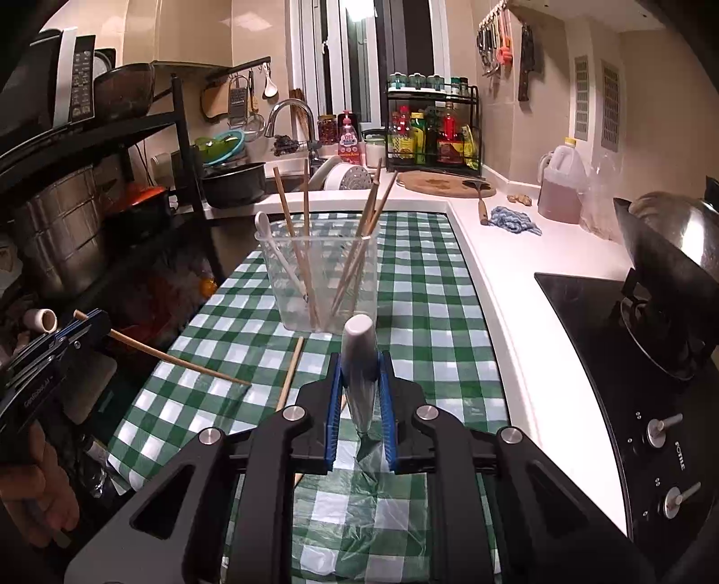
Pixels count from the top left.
In this image, which is closer: pixel <569, 425> or pixel <358, 392>?
pixel <358, 392>
Compare pixel <369, 259> with pixel <235, 240>: which one is closer to the camera?
pixel <369, 259>
What depth would a depth sensor at the camera report for pixel <268, 188>, in centimetres?
103.6
Between pixel <126, 303> and pixel <335, 100>, which is nearer the lens?
pixel <126, 303>
Tell me the distance between pixel <235, 240> and pixel <358, 392>. [centimetres]
93.0
